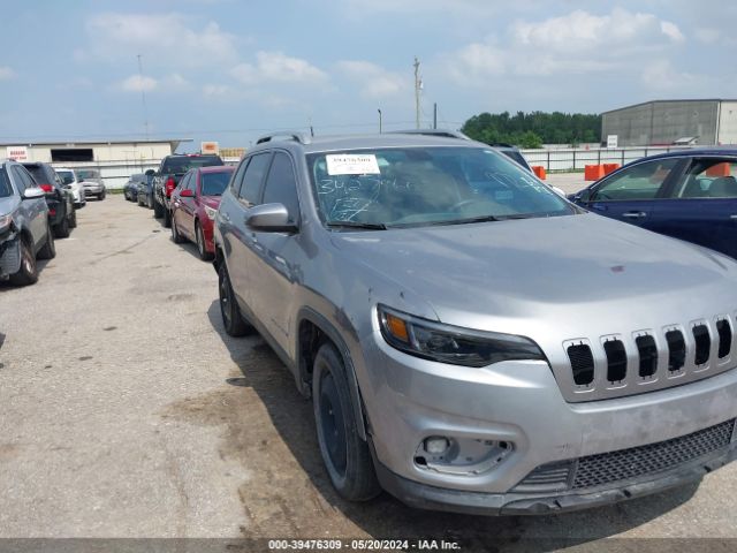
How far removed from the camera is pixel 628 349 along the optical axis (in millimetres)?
2391

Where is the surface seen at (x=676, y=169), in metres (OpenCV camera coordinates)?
(3.01, -1.04, 6.27)

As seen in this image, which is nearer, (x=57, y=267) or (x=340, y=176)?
(x=340, y=176)

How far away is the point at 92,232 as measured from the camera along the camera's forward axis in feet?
52.6

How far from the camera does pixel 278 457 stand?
3670 mm

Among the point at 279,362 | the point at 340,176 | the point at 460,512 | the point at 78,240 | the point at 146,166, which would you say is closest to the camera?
the point at 460,512

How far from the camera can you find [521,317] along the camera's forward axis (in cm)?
239

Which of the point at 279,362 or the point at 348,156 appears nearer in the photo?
the point at 348,156

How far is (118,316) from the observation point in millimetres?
7086

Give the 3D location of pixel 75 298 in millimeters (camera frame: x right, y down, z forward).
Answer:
(-3703, 284, 8102)

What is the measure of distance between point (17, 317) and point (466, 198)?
5.66 metres

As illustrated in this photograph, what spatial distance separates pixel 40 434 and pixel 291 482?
71.2 inches

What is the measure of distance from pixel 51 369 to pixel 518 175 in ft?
13.3

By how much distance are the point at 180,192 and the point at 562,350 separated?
10444 mm

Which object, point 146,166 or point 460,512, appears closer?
point 460,512

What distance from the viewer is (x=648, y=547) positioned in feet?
9.05

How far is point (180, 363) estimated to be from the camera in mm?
5395

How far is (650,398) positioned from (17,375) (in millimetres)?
4824

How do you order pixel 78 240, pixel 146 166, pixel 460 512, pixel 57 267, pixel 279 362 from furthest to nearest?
pixel 146 166, pixel 78 240, pixel 57 267, pixel 279 362, pixel 460 512

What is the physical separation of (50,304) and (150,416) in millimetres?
4279

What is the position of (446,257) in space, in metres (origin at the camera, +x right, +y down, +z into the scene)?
(0.36, -0.09, 2.95)

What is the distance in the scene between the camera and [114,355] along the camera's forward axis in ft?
18.6

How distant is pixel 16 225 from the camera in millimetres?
8508
